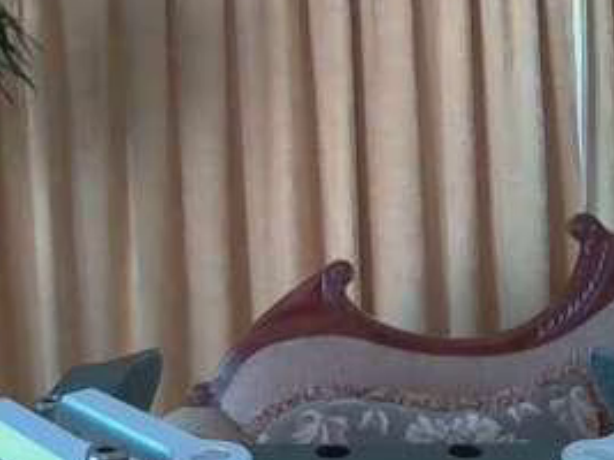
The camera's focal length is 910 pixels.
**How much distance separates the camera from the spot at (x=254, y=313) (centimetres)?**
Approx. 258.7 centimetres

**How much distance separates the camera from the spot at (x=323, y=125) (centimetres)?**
Approx. 253.7 centimetres

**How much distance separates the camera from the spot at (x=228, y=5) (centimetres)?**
Approx. 252.3 centimetres

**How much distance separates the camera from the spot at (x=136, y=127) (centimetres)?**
Approx. 254.7 centimetres

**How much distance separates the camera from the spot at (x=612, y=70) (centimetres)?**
Approx. 250.1 centimetres

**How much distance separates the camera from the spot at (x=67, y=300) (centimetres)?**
Approx. 257.0 centimetres

